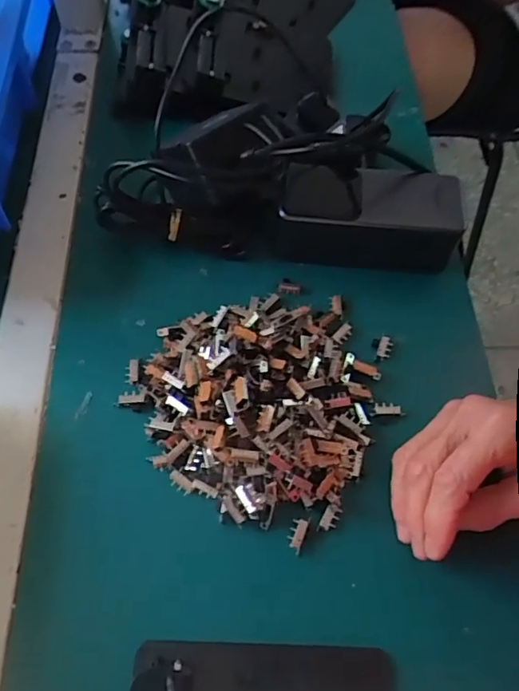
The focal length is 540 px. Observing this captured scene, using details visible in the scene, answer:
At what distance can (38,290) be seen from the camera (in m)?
0.390

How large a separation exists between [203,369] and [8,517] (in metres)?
0.142

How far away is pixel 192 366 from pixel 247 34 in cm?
32.0

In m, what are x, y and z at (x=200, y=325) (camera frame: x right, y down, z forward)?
(-0.040, -0.014, 0.368)

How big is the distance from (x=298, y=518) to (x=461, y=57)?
2.297 ft

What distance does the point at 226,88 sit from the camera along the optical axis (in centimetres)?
44.4

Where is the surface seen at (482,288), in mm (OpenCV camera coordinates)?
(565, -144, 1358)

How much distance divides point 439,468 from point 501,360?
1.018m

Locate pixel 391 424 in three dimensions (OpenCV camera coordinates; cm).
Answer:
(8.5, 5.1, 34.4)

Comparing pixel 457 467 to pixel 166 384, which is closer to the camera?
pixel 457 467

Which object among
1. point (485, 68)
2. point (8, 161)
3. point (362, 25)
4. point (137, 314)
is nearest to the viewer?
point (137, 314)

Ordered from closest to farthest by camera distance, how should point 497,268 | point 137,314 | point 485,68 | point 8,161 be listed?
point 137,314, point 8,161, point 485,68, point 497,268

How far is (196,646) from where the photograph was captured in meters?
0.284

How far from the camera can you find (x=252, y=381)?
1.059 feet

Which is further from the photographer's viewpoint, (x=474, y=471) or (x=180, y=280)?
(x=180, y=280)

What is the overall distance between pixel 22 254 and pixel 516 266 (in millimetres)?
1282

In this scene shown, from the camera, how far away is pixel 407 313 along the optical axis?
15.19 inches

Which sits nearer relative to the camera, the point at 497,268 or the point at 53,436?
the point at 53,436

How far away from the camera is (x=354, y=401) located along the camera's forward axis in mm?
346

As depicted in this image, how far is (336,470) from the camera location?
0.323 metres

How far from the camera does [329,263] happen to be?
40.5 cm

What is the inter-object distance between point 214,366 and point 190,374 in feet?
0.054

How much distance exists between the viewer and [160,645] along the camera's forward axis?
28.2cm
